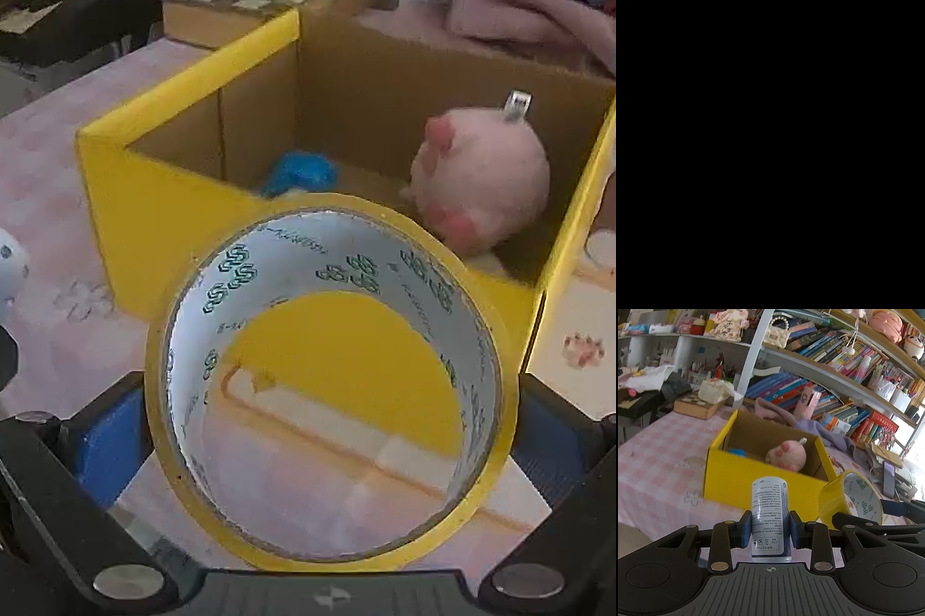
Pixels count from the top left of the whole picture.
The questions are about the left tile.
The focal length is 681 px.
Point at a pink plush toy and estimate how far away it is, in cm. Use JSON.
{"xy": [479, 182], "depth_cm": 37.4}
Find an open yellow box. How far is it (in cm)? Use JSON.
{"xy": [169, 209], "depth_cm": 31.6}
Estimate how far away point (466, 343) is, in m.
0.14
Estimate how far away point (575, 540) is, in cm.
6.2
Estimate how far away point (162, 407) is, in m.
0.12
